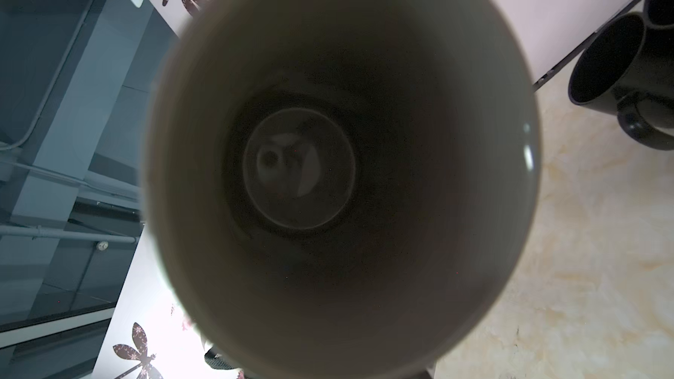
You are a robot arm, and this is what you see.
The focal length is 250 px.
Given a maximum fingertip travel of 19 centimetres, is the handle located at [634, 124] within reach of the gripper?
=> no
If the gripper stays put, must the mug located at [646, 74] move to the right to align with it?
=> no
